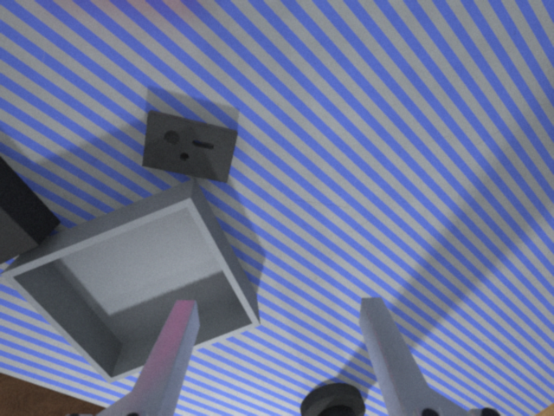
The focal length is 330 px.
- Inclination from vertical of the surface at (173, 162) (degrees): 90 deg
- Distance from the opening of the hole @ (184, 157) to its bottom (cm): 0.7 cm
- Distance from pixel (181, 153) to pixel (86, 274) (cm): 15.6 cm
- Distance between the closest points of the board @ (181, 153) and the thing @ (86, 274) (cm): 0.6 cm
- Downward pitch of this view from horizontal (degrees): 63 deg
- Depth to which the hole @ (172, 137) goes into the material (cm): 0.3 cm
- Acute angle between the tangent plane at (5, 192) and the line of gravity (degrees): 0 deg
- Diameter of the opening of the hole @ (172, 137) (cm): 1.2 cm
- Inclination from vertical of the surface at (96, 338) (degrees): 0 deg
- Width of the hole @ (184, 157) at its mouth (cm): 0.7 cm
